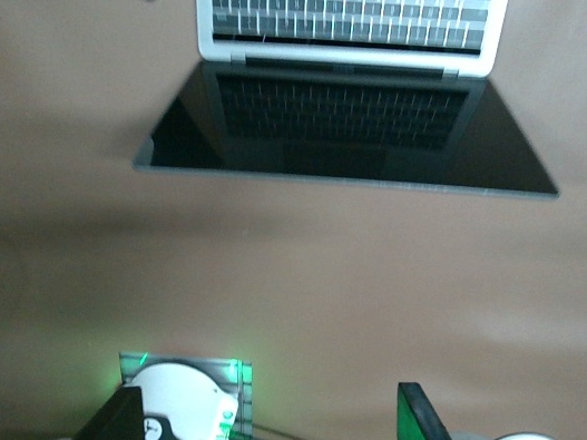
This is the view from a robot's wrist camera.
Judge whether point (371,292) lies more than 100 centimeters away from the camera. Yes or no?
no

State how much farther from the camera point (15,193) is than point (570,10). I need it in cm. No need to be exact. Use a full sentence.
The offset in depth of point (15,193) relative to point (570,10) is 12 centimeters.

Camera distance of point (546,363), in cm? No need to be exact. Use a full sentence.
The depth of point (546,363) is 59 centimeters.

